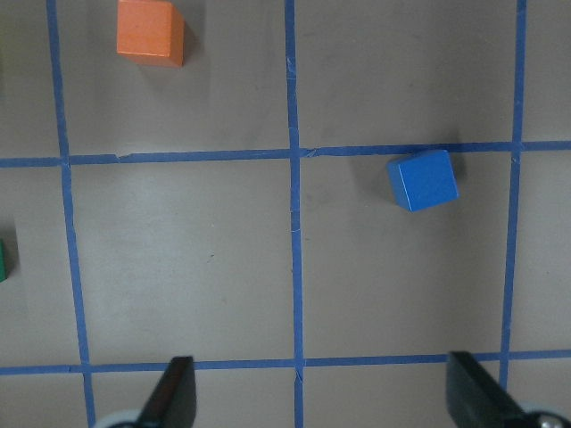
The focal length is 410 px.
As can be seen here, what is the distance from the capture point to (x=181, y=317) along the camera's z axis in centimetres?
46.8

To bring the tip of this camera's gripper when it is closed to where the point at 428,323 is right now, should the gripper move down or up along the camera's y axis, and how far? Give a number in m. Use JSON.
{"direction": "down", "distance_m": 0.068}

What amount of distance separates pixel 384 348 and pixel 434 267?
0.109 metres

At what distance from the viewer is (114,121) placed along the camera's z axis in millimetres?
436

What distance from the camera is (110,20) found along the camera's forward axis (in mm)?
422

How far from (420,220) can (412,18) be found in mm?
212

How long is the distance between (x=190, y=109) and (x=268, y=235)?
6.26 inches

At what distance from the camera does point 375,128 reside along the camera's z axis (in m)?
0.439

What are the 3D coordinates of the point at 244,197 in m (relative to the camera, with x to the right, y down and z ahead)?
(-0.050, -0.015, 0.449)

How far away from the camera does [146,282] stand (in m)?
0.462

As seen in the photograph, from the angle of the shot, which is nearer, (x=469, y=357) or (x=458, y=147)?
(x=469, y=357)

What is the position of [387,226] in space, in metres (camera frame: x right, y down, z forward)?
(0.107, 0.016, 0.454)

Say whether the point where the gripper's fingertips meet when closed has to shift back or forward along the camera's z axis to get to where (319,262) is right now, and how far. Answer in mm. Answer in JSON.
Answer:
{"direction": "forward", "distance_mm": 300}

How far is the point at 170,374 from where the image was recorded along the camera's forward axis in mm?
130

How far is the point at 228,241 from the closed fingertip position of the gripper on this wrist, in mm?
308

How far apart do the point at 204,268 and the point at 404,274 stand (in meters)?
0.224

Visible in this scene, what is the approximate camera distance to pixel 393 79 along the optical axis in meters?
0.432

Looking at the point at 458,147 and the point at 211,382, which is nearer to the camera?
the point at 458,147

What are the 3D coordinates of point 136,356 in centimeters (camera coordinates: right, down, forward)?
(-17.8, 16.7, 47.5)

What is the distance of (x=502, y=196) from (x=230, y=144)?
0.989 feet

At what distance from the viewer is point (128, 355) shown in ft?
1.556

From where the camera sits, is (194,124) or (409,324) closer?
(194,124)

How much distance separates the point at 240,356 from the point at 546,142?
16.26 inches

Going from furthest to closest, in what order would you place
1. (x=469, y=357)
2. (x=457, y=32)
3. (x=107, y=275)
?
1. (x=107, y=275)
2. (x=457, y=32)
3. (x=469, y=357)

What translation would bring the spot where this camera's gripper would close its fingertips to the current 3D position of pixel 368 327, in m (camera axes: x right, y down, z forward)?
(0.078, 0.073, 0.312)

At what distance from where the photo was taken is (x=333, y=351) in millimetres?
475

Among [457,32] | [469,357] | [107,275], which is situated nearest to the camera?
[469,357]
